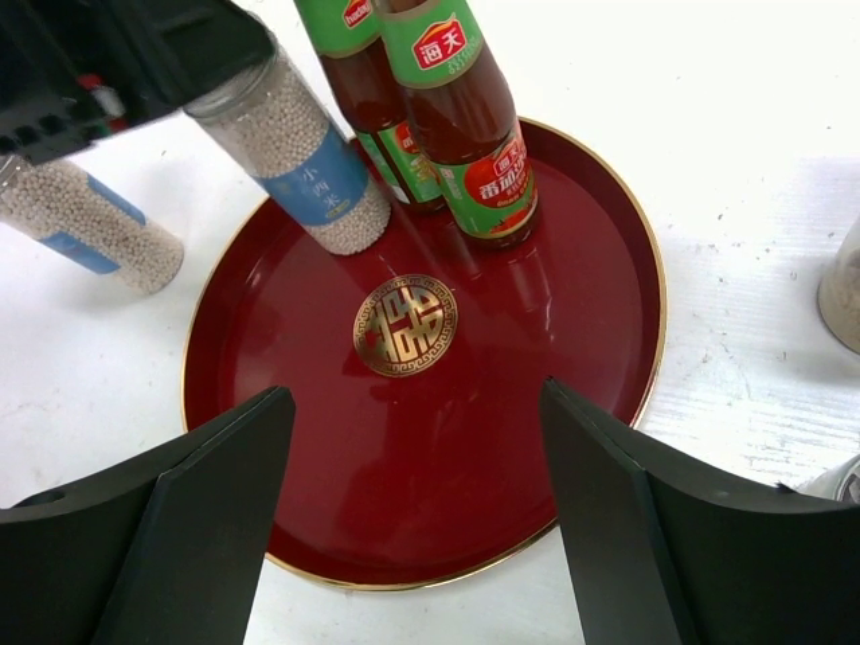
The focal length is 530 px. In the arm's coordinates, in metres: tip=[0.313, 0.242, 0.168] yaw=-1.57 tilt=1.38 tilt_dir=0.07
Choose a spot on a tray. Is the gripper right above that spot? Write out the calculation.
Tray: pixel (417, 483)
Going straight down, the gripper lands at: (522, 491)
Gap right in the image ~ -0.058 m
Gap up in the image ~ 0.009 m
Image right, in the arm's axes = (cos(yaw), sin(yaw)) = (cos(-1.57), sin(-1.57)) = (0.001, -1.000)
Image up, in the arm's axes = (-sin(yaw), cos(yaw)) = (1.000, 0.001)
Move = gap right * image right + gap up * image up = -0.058 * (0.001, -1.000) + 0.009 * (1.000, 0.001) = (0.009, 0.058) m
Goal = tip + move = (0.313, 0.242) + (0.009, 0.058) = (0.322, 0.300) m
Distance to move = sqrt(0.009**2 + 0.058**2) = 0.059 m
Lined up (within 0.02 m)? 0.059 >= 0.02, so no
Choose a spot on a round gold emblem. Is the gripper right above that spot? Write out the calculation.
Round gold emblem: pixel (405, 328)
Going straight down, the gripper lands at: (522, 491)
Gap right in the image ~ -0.064 m
Gap up in the image ~ 0.103 m
Image right, in the arm's axes = (cos(yaw), sin(yaw)) = (cos(-1.57), sin(-1.57)) = (0.001, -1.000)
Image up, in the arm's axes = (-sin(yaw), cos(yaw)) = (1.000, 0.001)
Move = gap right * image right + gap up * image up = -0.064 * (0.001, -1.000) + 0.103 * (1.000, 0.001) = (0.103, 0.064) m
Goal = tip + move = (0.313, 0.242) + (0.103, 0.064) = (0.416, 0.306) m
Distance to move = sqrt(0.103**2 + 0.064**2) = 0.121 m
Lined up (within 0.02 m)? 0.121 >= 0.02, so no
